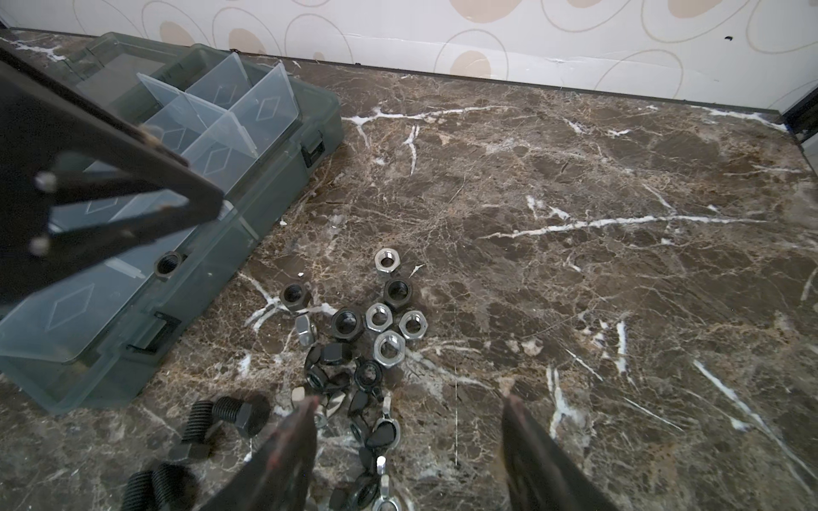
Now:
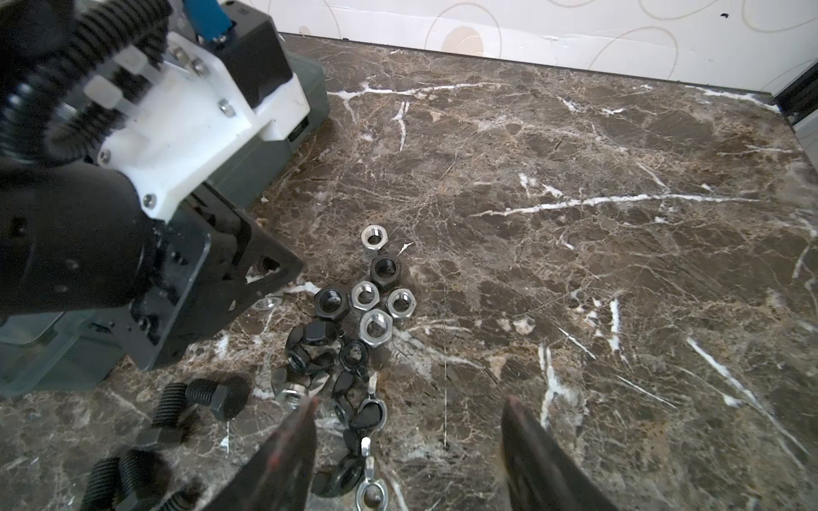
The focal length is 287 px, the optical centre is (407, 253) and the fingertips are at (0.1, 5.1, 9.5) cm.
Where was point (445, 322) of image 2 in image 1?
[455, 343]
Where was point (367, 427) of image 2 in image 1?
[382, 446]
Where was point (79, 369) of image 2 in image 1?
[116, 387]
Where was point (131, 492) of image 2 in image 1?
[164, 504]
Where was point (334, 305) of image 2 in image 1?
[350, 326]
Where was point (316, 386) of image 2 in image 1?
[333, 405]
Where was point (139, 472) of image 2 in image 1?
[171, 485]
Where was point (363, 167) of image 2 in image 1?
[376, 191]
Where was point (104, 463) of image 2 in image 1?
[138, 476]
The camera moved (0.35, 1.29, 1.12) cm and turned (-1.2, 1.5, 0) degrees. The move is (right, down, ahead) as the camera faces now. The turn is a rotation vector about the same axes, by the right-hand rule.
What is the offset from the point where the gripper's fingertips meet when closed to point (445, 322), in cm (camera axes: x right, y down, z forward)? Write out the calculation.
In image 1: (455, 343)
Lens distortion: small, but non-square pixels can throw off triangulation
Depth ~ 21.9 cm
Right of the camera ~ 2.9 cm
Down from the camera ~ 5.0 cm
From the fingertips = (right, down, depth) - fingertips = (2.9, 5.0, 21.9) - (0.1, 5.1, 9.5) = (2.8, -0.1, 12.4) cm
Between the fingers? no
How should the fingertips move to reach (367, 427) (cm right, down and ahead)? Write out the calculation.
In image 1: (382, 446)
Lens distortion: small, but non-square pixels can throw off triangulation
Depth ~ 17.9 cm
Right of the camera ~ -2.5 cm
Down from the camera ~ 10.1 cm
From the fingertips = (right, down, depth) - fingertips = (-2.5, 10.1, 17.9) - (0.1, 5.1, 9.5) = (-2.6, 5.0, 8.4) cm
Between the fingers? no
